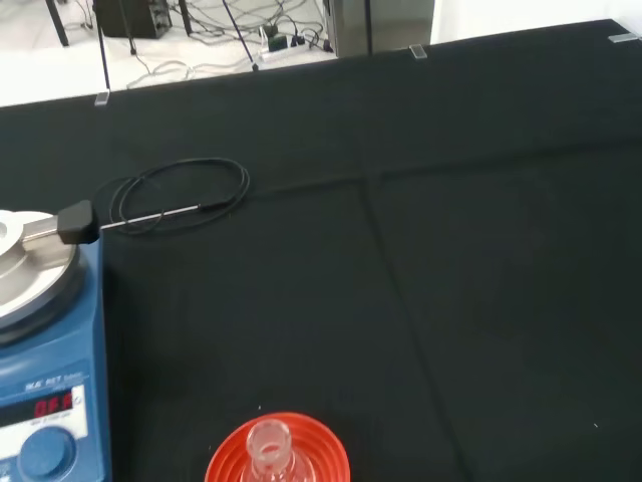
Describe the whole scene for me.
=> A table covered in black cloth holds some laboratory equipment, with a blue device on the left and a clear glass vessel in a red ring near the bottom. A thin metal probe with a coiled black cable lies on the cloth. Beyond the table, tangled cables are spread over a pale floor.
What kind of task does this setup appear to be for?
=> Setting up a chemistry experiment
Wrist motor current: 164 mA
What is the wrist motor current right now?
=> The wrist motor current is 164 mA.
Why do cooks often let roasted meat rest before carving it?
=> Resting helps the meat keep more of its juices when it is cut.
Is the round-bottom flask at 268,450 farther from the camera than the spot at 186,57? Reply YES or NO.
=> NO
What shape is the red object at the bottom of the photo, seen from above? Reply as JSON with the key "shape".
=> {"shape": "round"}
